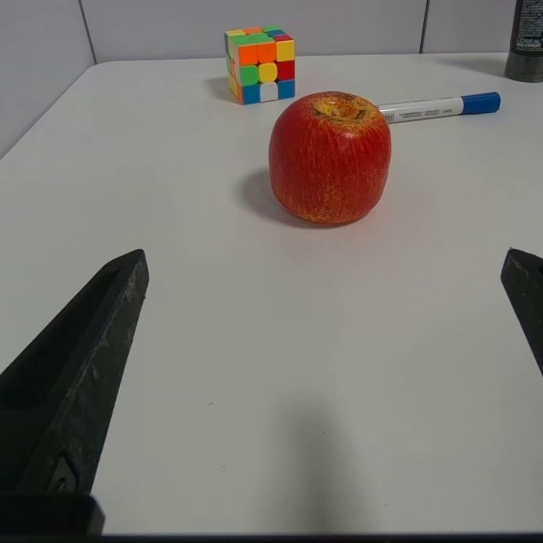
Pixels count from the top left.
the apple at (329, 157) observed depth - 29.2 centimeters
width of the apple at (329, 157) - 7.8 centimeters
